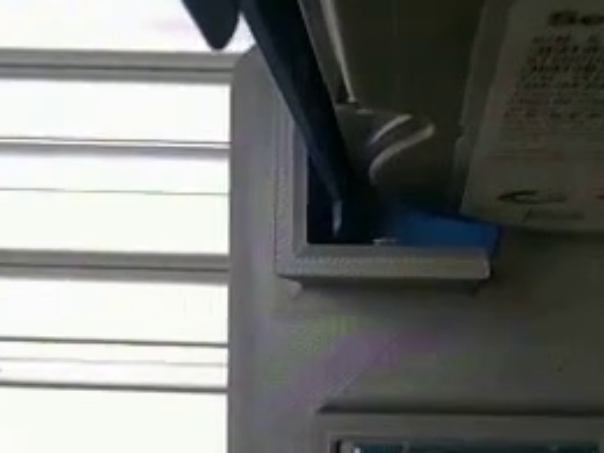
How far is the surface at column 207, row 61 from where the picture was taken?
19.2 centimetres

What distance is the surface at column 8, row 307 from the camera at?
19.3 centimetres

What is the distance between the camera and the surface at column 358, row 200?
14.9 centimetres

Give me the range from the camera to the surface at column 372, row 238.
15.8 centimetres

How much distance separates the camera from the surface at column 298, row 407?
17.5 centimetres

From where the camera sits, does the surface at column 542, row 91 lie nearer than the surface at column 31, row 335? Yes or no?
yes

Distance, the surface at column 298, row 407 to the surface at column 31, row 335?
5.8 centimetres

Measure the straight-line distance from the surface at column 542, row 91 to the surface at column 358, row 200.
6.9 centimetres

